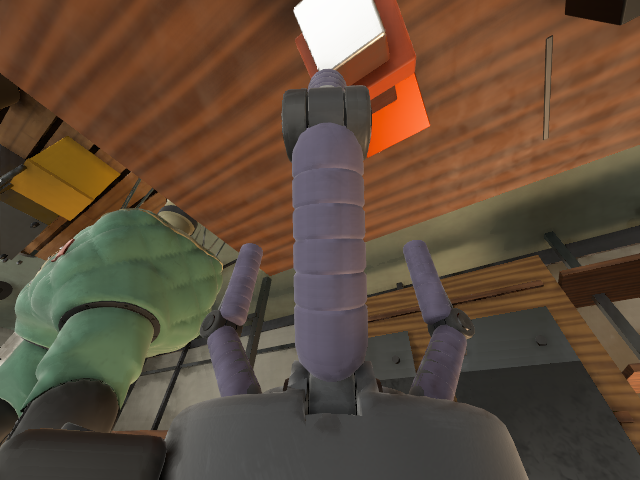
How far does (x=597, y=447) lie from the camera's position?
955 mm

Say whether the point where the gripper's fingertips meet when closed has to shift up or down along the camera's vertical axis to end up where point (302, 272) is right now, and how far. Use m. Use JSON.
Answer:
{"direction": "down", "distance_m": 0.021}

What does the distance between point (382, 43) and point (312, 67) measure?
0.054m

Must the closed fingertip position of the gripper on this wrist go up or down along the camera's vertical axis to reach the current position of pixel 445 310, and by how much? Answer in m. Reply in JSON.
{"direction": "down", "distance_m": 0.048}

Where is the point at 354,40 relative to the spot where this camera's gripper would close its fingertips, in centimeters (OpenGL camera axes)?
(1.1, 7.9, 1.6)

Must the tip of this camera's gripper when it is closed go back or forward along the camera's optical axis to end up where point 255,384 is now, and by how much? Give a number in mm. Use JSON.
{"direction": "back", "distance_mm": 40}

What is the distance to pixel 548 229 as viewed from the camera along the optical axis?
1.673 m

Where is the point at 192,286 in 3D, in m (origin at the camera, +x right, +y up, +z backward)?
(-0.328, -0.120, -0.629)

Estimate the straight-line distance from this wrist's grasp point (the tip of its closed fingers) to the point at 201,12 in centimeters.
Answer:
33.9

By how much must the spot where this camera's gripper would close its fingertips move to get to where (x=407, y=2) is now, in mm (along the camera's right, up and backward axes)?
(94, 257, -149)

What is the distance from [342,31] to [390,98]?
13.6 centimetres

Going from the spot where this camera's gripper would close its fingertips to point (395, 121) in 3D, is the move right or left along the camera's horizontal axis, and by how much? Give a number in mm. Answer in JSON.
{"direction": "right", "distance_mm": 91}

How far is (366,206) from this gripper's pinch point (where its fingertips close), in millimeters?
387

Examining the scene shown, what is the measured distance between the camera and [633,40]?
29.6cm

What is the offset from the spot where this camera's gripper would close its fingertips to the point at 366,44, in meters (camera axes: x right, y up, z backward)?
(0.016, 0.076, 0.017)

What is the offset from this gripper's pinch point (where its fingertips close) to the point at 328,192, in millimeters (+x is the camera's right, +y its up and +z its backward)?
(-4, -8, 91)

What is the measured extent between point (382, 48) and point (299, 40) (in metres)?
0.061

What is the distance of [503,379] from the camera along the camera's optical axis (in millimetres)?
1216

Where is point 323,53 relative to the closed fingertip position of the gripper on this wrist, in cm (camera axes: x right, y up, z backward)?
(-0.4, 7.7, 1.0)

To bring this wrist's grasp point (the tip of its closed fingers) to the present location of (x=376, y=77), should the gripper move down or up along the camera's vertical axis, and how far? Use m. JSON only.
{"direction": "up", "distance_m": 0.082}
